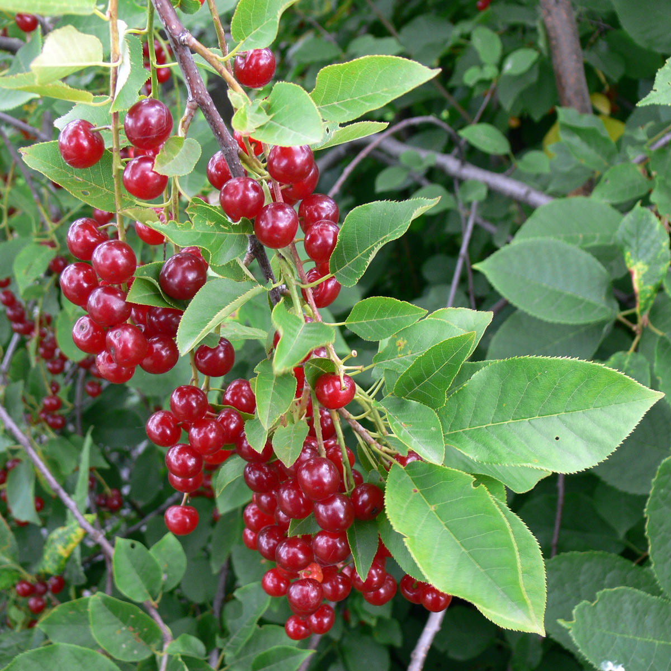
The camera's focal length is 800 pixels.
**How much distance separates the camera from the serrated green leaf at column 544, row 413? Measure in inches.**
It's roughly 6.7 inches from the lens.

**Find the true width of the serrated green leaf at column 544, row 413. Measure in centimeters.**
It's about 2.4 centimeters across.

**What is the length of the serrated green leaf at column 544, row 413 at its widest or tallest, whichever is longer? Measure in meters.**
It's about 0.046 meters long.

